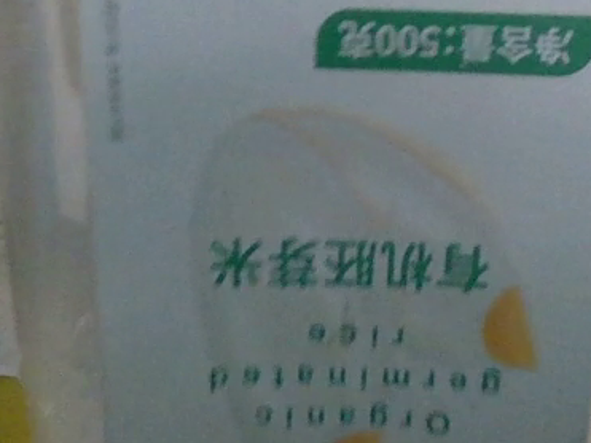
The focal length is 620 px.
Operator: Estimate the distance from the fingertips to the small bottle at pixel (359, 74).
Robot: 0.052 m
